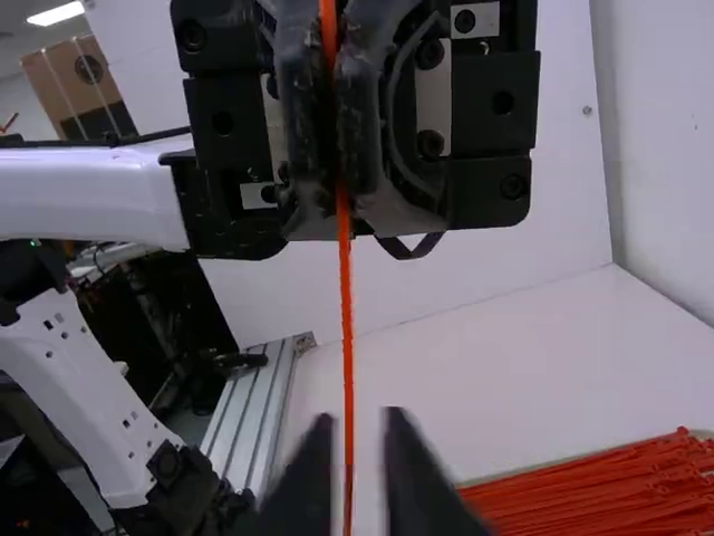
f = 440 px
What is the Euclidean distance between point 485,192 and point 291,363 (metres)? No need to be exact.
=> 0.75
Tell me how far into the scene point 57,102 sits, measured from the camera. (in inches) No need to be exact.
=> 85
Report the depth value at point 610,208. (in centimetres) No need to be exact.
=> 82
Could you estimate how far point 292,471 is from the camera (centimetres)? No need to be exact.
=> 7
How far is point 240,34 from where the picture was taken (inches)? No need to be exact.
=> 4
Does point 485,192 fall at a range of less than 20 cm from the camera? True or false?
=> true
